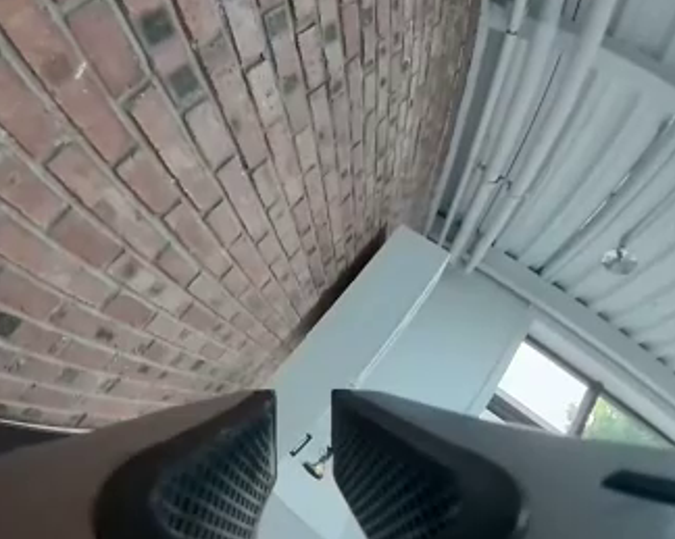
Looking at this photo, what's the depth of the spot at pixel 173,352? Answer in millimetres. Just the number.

674

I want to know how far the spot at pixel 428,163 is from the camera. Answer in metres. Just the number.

1.472

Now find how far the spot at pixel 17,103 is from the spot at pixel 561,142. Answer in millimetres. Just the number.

2158

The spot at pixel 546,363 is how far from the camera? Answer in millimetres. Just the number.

2542

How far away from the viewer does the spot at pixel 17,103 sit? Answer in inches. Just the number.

7.4

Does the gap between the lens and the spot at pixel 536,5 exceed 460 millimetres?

yes

